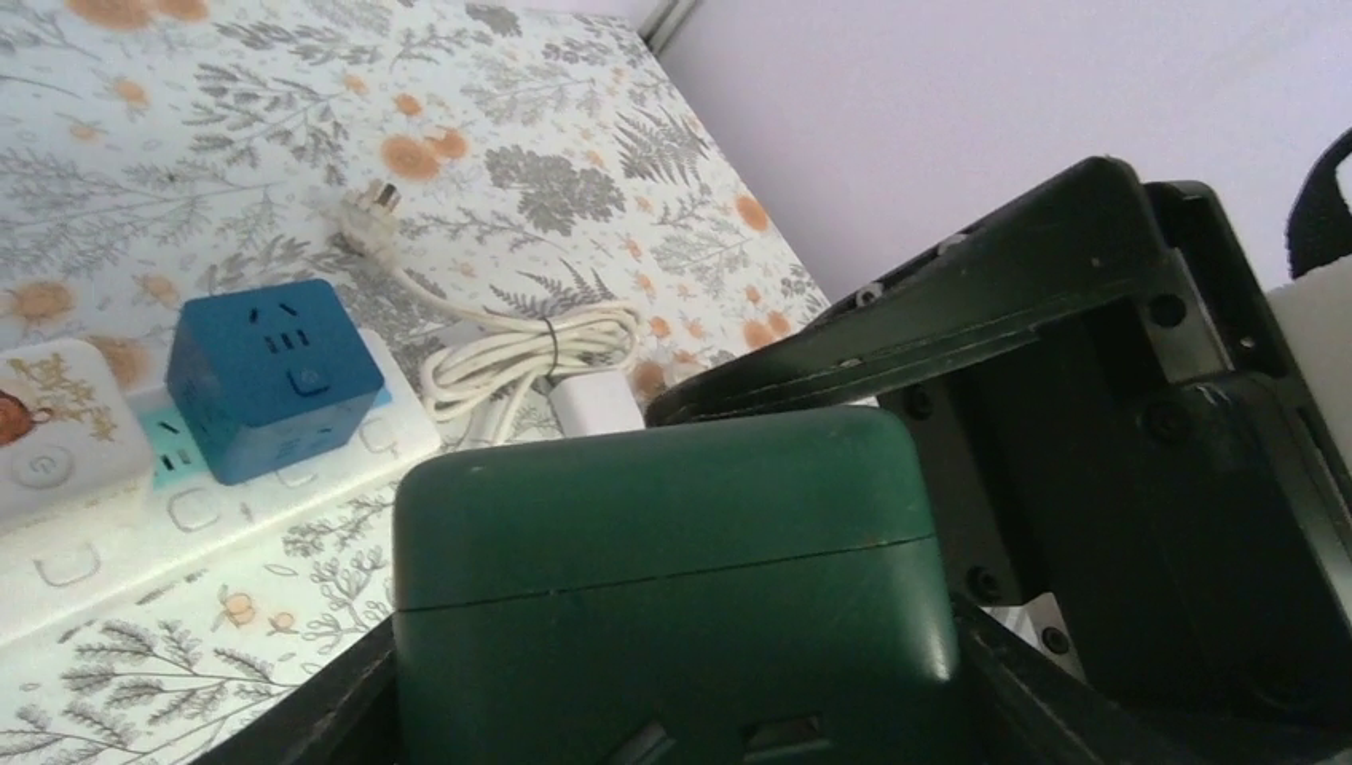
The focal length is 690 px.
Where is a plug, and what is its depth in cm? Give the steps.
Pixel: (369, 223)
Edges: (338, 218), (398, 225)
Size in the image = sqrt((398 - 338)^2 + (225 - 218)^2) = 60 px
Real size ≈ 3.6 cm
Depth = focal length * real size / size in the image = 690 * 3.6 / 60 = 41.4 cm
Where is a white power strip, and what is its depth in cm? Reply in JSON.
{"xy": [200, 517], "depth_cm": 28.2}
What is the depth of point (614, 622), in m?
0.072
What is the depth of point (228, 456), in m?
0.274
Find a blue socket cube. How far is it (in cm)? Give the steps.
Pixel: (275, 383)
Edges: (177, 405), (360, 338)
Size in the image = sqrt((360 - 177)^2 + (405 - 338)^2) = 195 px
Real size ≈ 7.8 cm
Depth = focal length * real size / size in the image = 690 * 7.8 / 195 = 27.6 cm
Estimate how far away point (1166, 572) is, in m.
0.111
